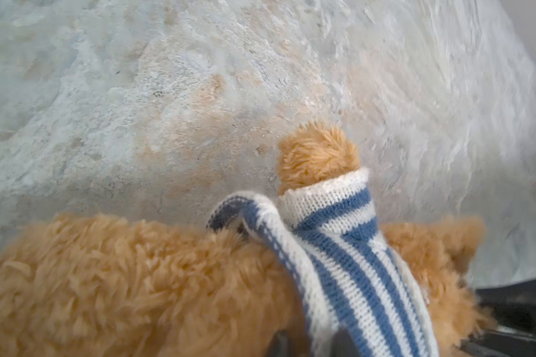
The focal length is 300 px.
If horizontal pixel positions are counted from the image's left edge, is the teddy bear @ column 128, row 319's value larger or smaller than the gripper's?
A: larger B: smaller
B
If the blue-and-white striped knitted shirt @ column 359, row 290 were shoved to the left across the picture, would it head toward the edge or the middle?
A: the middle B: the edge
A
With the camera turning leftward, would whatever is at the centre of the current view leave the shot later or earlier than the teddy bear @ column 128, row 319?
A: earlier B: later
A
